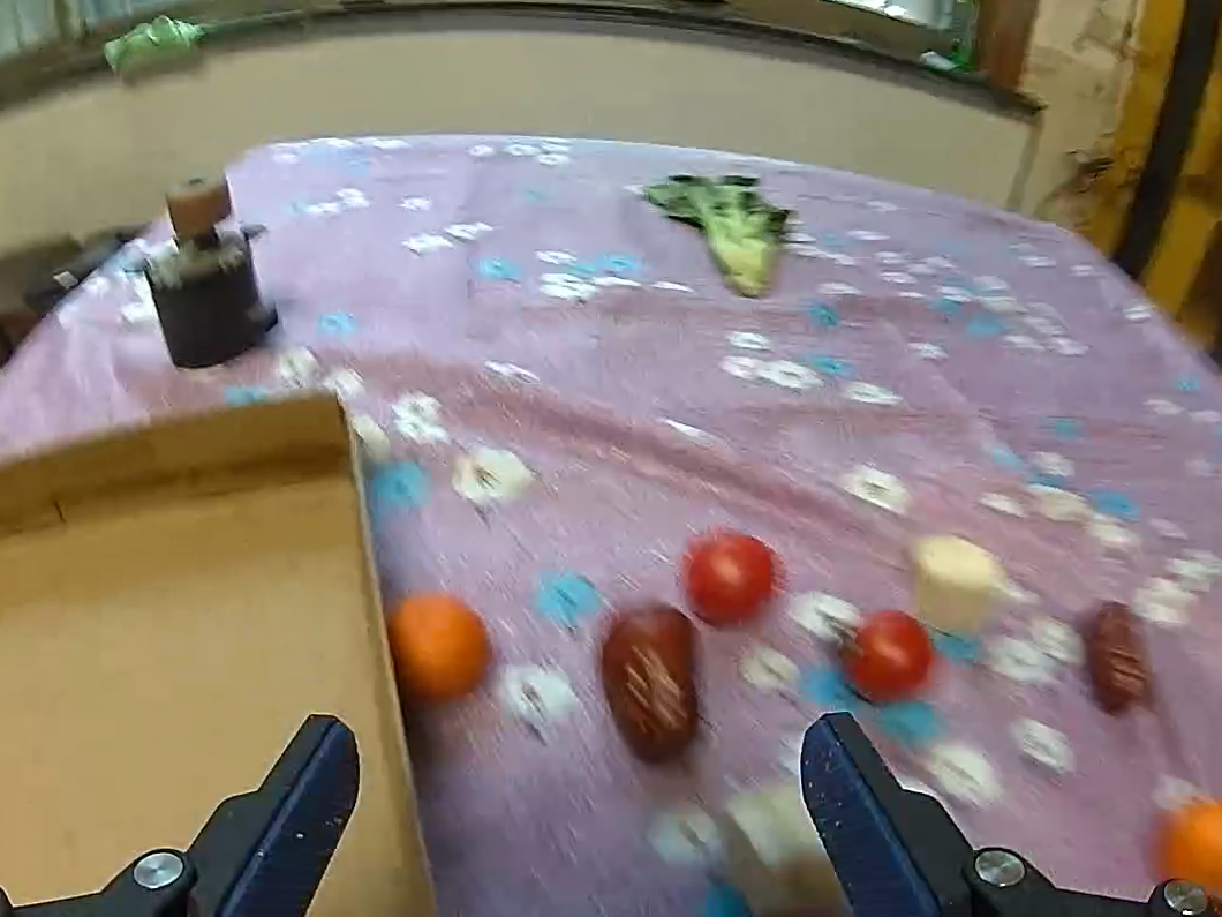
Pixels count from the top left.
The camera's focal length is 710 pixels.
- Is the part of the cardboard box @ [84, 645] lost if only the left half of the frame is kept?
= no
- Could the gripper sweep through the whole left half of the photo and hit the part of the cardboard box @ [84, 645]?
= yes
